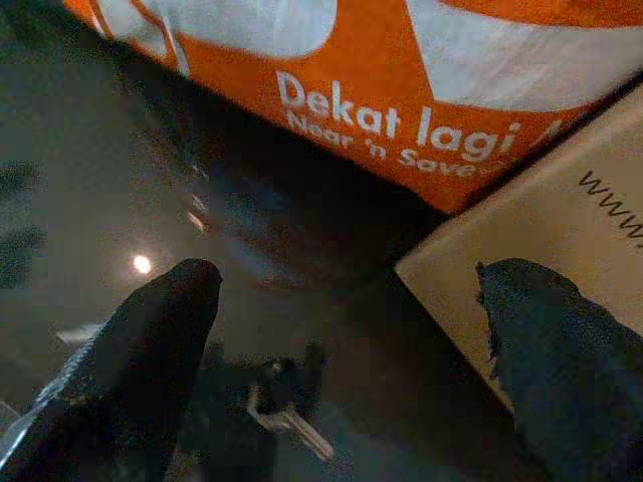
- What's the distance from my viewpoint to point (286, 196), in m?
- 0.238 m
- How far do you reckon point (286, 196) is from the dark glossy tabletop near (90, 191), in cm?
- 10.7 cm
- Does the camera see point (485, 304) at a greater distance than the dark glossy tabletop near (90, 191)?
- No
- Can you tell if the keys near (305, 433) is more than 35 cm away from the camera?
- No
